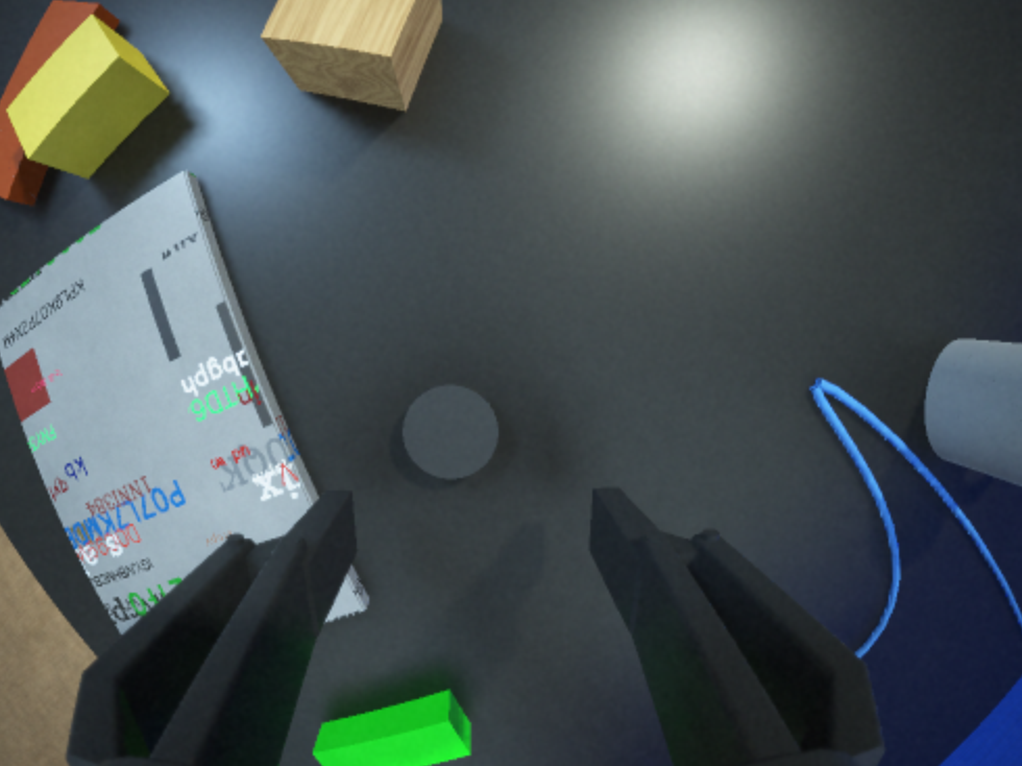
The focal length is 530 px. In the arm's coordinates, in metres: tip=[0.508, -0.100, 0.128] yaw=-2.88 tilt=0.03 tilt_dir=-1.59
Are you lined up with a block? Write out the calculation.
Block: pixel (395, 739)
Spot straight below the gripper: (471, 491)
Error right in the image: about -0.034 m
Error up in the image: about -0.108 m
Image right, in the arm's axes = (cos(yaw), sin(yaw)) = (cos(-2.88), sin(-2.88)) = (-0.966, -0.259)
Image up, in the arm's axes = (-sin(yaw), cos(yaw)) = (0.259, -0.966)
Move = error right * image right + error up * image up = -0.034 * (-0.966, -0.259) + (-0.108) * (0.259, -0.966) = (0.005, 0.113) m
Goal = tip + move = (0.508, -0.100) + (0.005, 0.113) = (0.513, 0.013) m
Length of the move = sqrt(0.005^2 + 0.113^2) = 0.113 m
Lined up (within 0.02 m)? 0.113 >= 0.02, so no
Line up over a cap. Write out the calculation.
Cap: pixel (451, 431)
Spot straight below the gripper: (471, 491)
Error right in the image: about -0.006 m
Error up in the image: about 0.027 m
Image right, in the arm's axes = (cos(yaw), sin(yaw)) = (cos(-2.88), sin(-2.88)) = (-0.966, -0.259)
Image up, in the arm's axes = (-sin(yaw), cos(yaw)) = (0.259, -0.966)
Move = error right * image right + error up * image up = -0.006 * (-0.966, -0.259) + 0.027 * (0.259, -0.966) = (0.013, -0.025) m
Goal = tip + move = (0.508, -0.100) + (0.013, -0.025) = (0.521, -0.125) m
Length of the move = sqrt(0.013^2 + (-0.025)^2) = 0.028 m
Already lined up (within 0.02 m)? 0.028 >= 0.02, so no
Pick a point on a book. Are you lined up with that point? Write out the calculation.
Book: pixel (151, 403)
Spot straight below the gripper: (471, 491)
Error right in the image: about -0.127 m
Error up in the image: about 0.037 m
Image right, in the arm's axes = (cos(yaw), sin(yaw)) = (cos(-2.88), sin(-2.88)) = (-0.966, -0.259)
Image up, in the arm's axes = (-sin(yaw), cos(yaw)) = (0.259, -0.966)
Move = error right * image right + error up * image up = -0.127 * (-0.966, -0.259) + 0.037 * (0.259, -0.966) = (0.132, -0.003) m
Goal = tip + move = (0.508, -0.100) + (0.132, -0.003) = (0.640, -0.103) m
Length of the move = sqrt(0.132^2 + (-0.003)^2) = 0.132 m
Lined up (within 0.02 m)? 0.132 >= 0.02, so no
